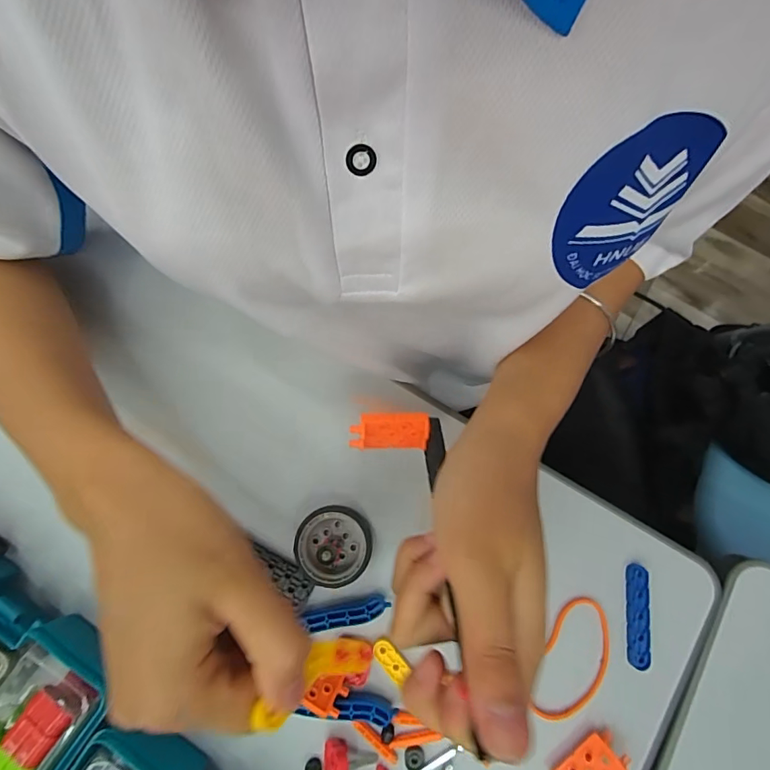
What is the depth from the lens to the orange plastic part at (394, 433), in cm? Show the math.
Opposite edges: (349, 430), (429, 431)
Actual span across the line of sight: about 4.5 cm
Span in the image = sqrt((429 - 349)^2 + (431 - 430)^2) = 80 px
Focal length: about 450 px
Distance = focal length * actual span / span in the image = 450 * 4.5 / 80 = 25.3 cm
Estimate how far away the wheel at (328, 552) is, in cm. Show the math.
Opposite edges: (333, 505), (333, 588)
Actual span across the line of sight: about 5.4 cm
Span in the image = 588 - 505 = 83 px
Distance = focal length * actual span / span in the image = 450 * 5.4 / 83 = 29.3 cm
